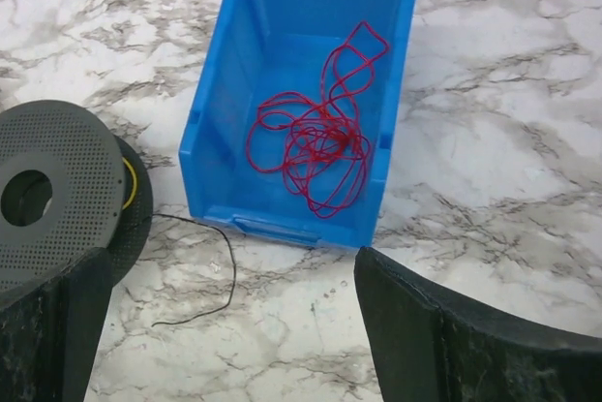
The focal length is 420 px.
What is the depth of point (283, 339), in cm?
37.4
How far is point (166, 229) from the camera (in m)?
0.423
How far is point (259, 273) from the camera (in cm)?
39.3
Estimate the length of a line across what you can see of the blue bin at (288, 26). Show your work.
Real size ≈ 14.9 cm
Edge pixels: (200, 80), (397, 112)
Size in the image = √((397 − 200)² + (112 − 80)²) = 200 px
